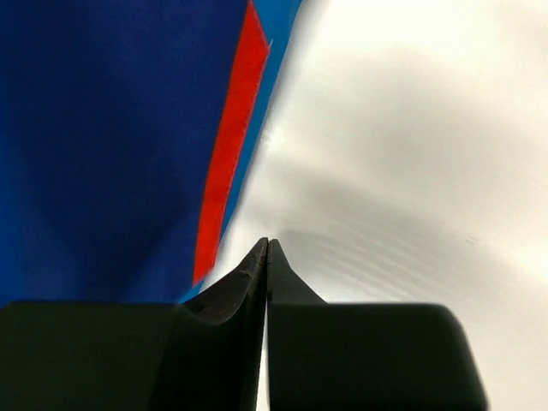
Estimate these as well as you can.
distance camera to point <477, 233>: 17.8 cm.
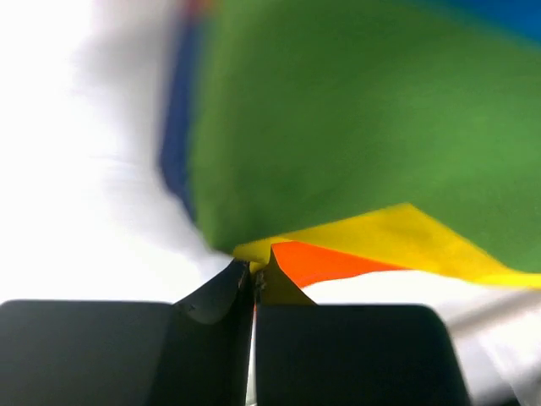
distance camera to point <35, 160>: 10.2 cm.
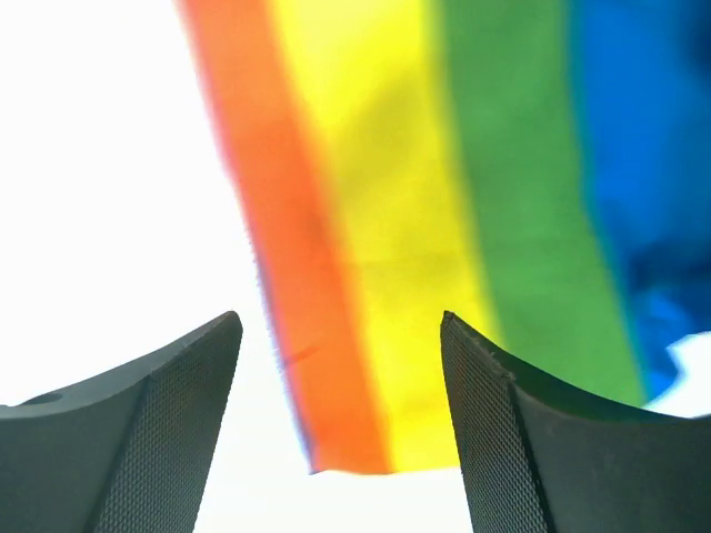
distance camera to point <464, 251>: 23.7 cm.
